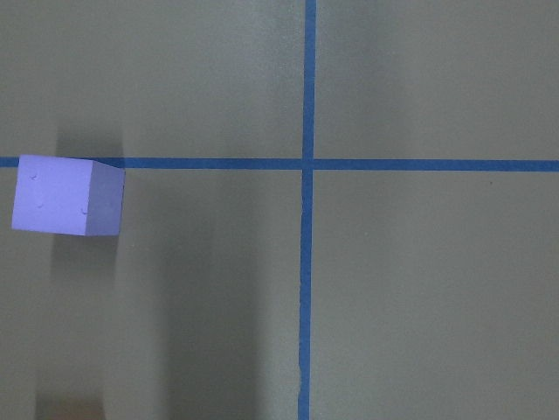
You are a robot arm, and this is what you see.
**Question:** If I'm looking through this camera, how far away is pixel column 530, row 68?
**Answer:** ~0.368 metres.

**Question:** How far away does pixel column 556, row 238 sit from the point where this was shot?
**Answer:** ~0.359 metres.

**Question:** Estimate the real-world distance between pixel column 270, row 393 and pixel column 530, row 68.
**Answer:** ~0.378 metres.

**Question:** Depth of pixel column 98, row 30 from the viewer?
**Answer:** ~0.386 metres.

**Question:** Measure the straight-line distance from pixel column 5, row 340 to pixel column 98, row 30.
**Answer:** ~0.305 metres.

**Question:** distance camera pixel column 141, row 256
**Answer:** ~0.373 metres.

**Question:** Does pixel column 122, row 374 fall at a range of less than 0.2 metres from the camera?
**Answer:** No.

